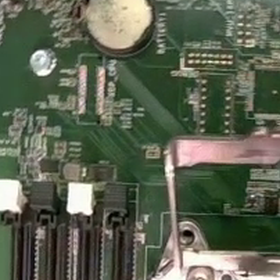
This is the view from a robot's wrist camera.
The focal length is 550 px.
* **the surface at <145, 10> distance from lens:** 17 cm.
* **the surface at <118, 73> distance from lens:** 17 cm.
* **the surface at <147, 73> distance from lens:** 17 cm.
